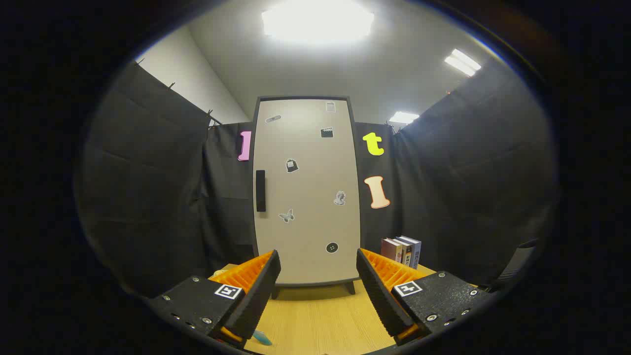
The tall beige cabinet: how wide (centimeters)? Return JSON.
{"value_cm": 32.8}
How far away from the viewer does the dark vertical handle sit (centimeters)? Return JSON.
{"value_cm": 46.8}
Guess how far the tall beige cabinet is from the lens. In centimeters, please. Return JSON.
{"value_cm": 49.5}
